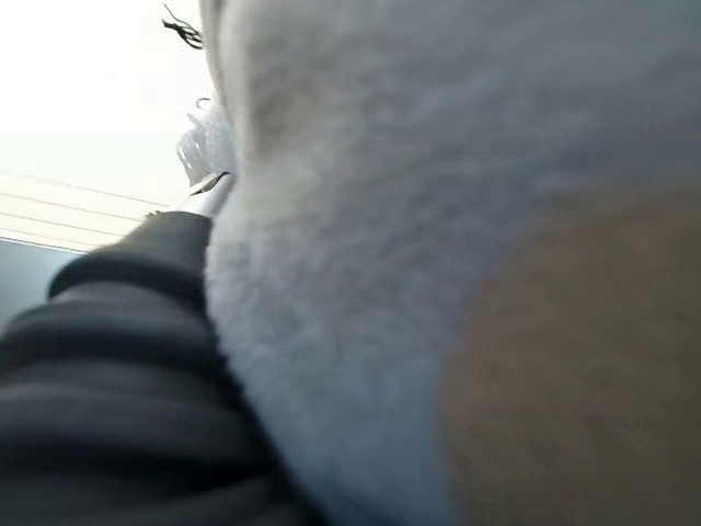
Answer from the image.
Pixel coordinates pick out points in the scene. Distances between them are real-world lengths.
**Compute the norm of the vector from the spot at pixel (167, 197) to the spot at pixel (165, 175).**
0.09 m

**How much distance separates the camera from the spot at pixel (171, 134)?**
1.50 m

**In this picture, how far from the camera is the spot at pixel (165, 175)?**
1.48 m

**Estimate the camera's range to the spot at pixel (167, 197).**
1.48 m

